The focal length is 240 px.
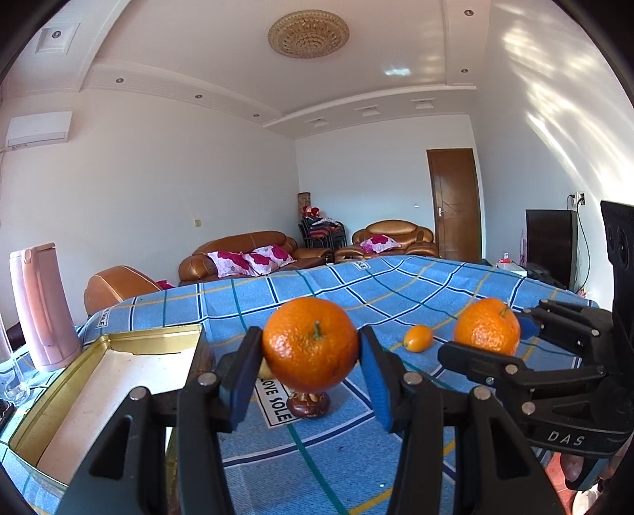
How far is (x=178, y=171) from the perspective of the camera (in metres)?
2.460

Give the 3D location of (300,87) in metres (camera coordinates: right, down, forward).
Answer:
(-0.138, -2.586, 2.703)

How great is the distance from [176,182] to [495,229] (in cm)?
466.0

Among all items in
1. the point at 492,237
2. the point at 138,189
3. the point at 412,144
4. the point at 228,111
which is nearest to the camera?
the point at 138,189

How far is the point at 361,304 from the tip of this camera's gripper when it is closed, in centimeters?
34.7

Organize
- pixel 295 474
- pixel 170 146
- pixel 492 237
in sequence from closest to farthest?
pixel 295 474 < pixel 170 146 < pixel 492 237

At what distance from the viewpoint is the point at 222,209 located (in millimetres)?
3115

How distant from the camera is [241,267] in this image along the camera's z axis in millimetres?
2503

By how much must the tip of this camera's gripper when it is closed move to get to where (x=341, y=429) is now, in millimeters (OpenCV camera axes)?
(28, 104, 47)

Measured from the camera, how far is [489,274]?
0.383 m

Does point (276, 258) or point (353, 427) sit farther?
point (276, 258)

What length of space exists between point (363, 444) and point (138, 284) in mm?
1389

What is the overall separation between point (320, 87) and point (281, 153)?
1.675 metres

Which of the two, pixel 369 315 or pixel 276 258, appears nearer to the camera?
pixel 369 315

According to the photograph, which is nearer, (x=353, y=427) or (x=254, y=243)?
(x=353, y=427)

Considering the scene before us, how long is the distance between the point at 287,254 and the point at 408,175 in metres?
2.574

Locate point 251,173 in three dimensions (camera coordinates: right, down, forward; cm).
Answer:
(-92.9, -155.7, 358.3)

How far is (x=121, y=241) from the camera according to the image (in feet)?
6.252

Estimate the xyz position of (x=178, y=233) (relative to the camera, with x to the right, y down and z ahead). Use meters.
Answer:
(-1.547, -0.448, 2.544)

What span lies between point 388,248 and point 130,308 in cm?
336.7

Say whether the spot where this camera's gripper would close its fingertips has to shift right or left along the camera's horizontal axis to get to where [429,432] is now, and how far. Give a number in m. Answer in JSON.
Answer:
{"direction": "right", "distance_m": 0.033}

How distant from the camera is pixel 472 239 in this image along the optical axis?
358.0 cm

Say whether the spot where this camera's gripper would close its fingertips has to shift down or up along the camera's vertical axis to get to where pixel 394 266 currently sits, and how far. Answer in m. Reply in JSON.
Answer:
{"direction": "up", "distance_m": 0.046}

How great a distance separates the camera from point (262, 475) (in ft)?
0.430

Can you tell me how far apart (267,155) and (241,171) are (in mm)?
768

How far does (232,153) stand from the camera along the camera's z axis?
3.191m

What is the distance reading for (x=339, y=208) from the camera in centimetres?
446.9
